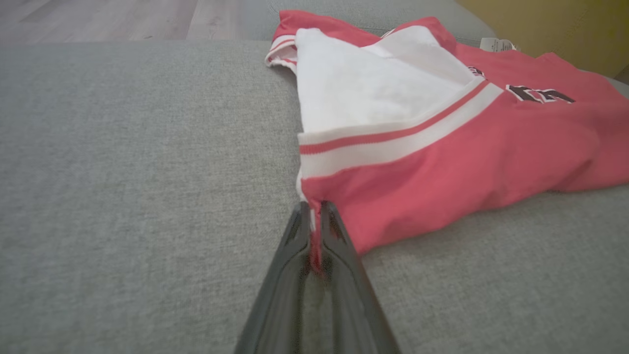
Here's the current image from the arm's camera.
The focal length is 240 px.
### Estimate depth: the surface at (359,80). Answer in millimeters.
About 132 millimeters from the camera.

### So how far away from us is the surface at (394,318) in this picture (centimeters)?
Roughly 8.3 centimeters from the viewpoint.

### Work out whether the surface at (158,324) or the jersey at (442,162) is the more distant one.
The jersey at (442,162), I'd say.

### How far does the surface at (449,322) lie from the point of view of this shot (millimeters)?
It's 85 millimeters away.

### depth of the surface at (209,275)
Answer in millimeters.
Roughly 84 millimeters from the viewpoint.

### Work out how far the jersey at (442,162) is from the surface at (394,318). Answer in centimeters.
I'd say 7.5 centimeters.

